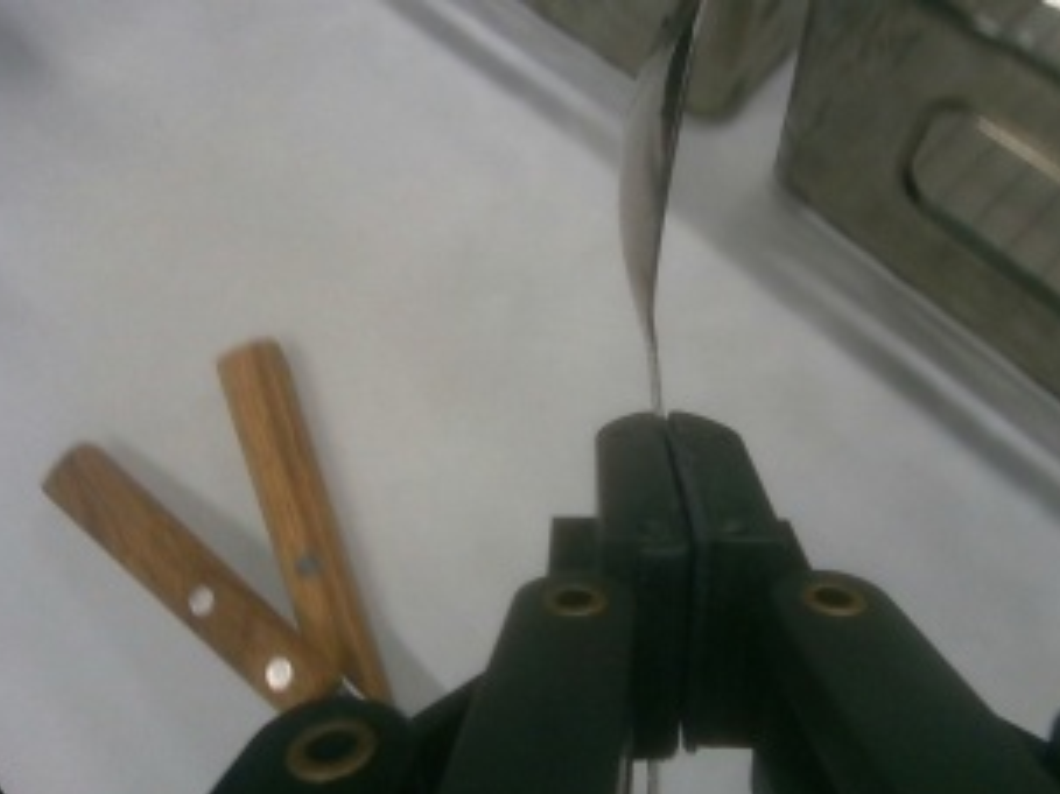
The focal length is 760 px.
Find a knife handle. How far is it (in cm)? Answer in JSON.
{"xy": [96, 494], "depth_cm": 18.5}
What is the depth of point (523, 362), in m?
0.198
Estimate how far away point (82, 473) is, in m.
0.188
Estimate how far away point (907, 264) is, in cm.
18.6
